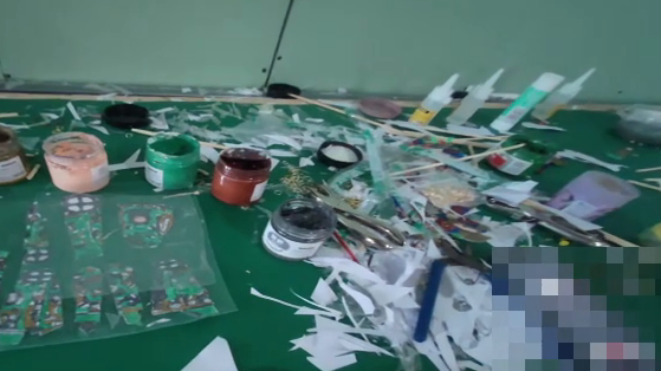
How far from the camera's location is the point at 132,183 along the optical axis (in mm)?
357

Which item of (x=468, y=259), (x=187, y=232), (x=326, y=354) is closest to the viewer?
(x=326, y=354)

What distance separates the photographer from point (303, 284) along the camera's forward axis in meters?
0.31

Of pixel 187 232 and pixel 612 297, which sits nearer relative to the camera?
pixel 187 232

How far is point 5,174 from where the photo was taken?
29.3 centimetres

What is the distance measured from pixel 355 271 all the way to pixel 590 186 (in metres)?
0.32

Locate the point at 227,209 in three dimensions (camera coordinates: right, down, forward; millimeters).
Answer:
(-100, 28, 368)

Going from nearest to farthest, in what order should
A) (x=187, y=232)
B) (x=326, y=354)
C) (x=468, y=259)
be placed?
1. (x=326, y=354)
2. (x=187, y=232)
3. (x=468, y=259)

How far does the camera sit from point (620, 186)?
531 mm

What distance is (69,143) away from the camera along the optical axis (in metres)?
0.33

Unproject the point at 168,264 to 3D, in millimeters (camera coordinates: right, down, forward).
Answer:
(-130, 83, 285)

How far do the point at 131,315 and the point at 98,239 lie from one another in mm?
102

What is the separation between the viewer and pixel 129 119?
0.45m

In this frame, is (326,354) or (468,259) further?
(468,259)

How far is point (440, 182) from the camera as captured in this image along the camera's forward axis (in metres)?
0.53

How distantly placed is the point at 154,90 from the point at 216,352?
0.52 meters

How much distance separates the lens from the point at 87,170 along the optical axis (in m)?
0.31

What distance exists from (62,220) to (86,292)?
100 mm

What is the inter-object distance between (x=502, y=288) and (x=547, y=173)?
0.30m

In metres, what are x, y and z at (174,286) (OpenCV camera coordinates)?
(-0.117, 0.101, 0.265)

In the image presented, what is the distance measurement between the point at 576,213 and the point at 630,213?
124 millimetres

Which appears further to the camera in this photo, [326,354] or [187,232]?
[187,232]

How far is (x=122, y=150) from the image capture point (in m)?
0.40
